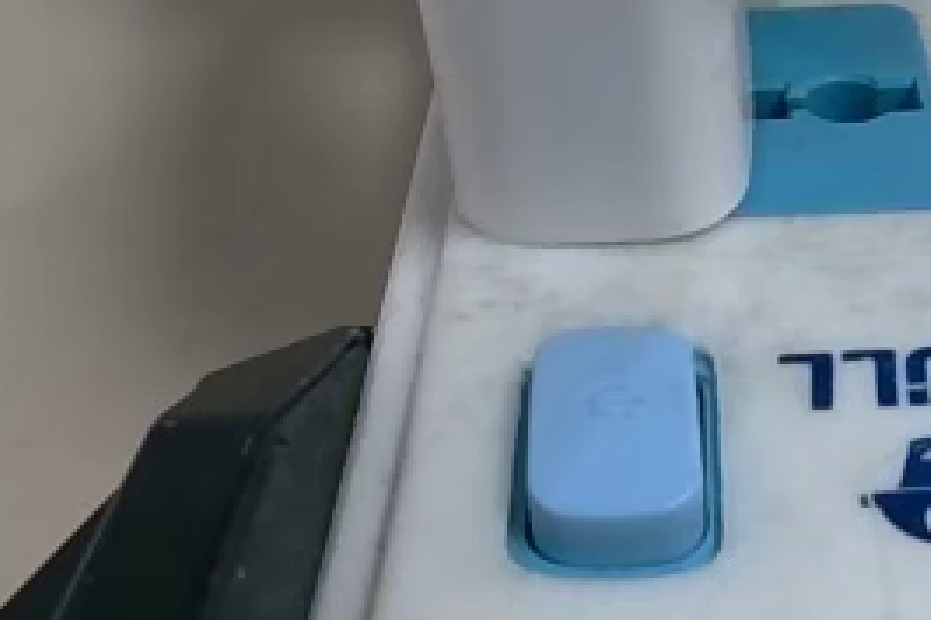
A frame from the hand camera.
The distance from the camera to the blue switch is 8.4 cm.
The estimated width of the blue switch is 1.2 cm.
